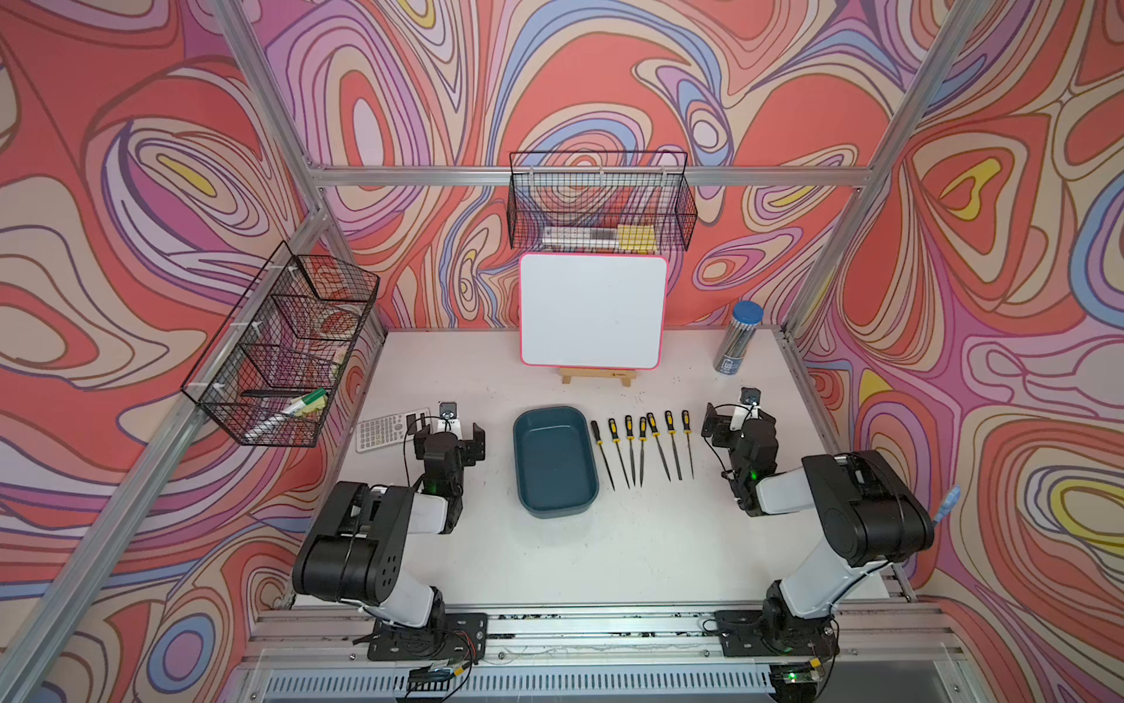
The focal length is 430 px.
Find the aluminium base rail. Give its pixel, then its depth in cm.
(531, 652), 73.8 cm
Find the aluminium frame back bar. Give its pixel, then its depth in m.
(850, 177), 0.912 m
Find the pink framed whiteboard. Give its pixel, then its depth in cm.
(577, 310), 102.6 cm
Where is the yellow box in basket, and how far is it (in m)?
(632, 238), 0.835 m
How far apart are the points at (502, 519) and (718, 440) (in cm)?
47.6
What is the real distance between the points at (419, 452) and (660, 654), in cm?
57.8
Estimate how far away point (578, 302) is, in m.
1.029
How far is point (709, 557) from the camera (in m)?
0.844
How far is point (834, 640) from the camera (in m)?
0.737
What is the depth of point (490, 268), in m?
1.112
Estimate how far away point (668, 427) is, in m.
1.017
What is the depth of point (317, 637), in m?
0.762
